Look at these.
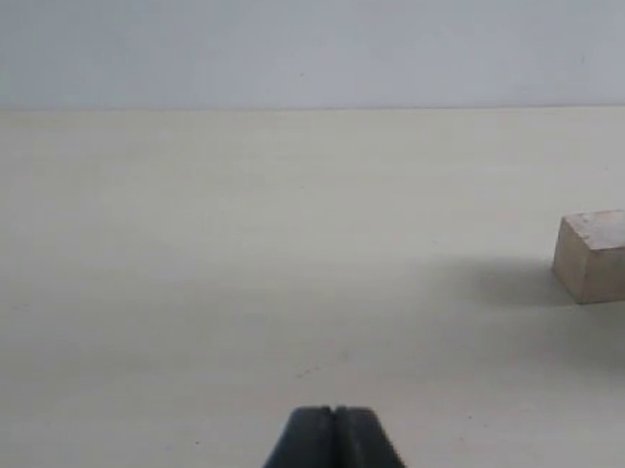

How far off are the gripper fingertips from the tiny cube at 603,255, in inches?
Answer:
13.0 inches
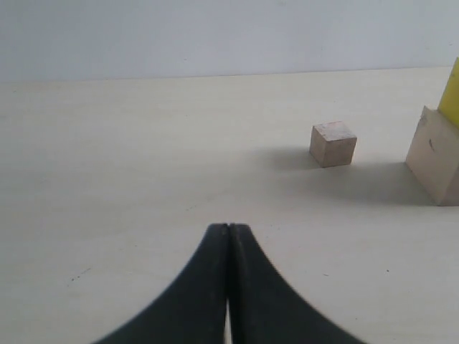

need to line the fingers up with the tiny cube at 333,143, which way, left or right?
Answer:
Right
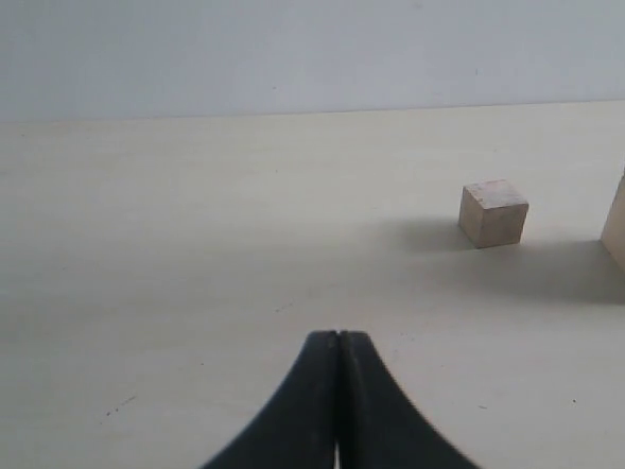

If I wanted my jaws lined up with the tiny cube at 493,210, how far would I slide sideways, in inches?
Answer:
Right: 4.8 inches
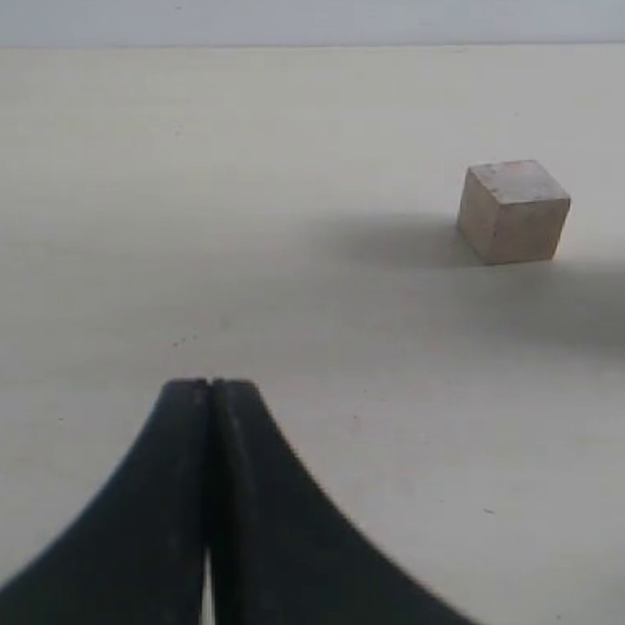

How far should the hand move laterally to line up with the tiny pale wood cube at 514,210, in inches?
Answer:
Right: 6.1 inches
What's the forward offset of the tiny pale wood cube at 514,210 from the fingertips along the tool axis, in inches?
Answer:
11.2 inches
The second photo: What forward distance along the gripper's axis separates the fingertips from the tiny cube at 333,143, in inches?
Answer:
11.6 inches
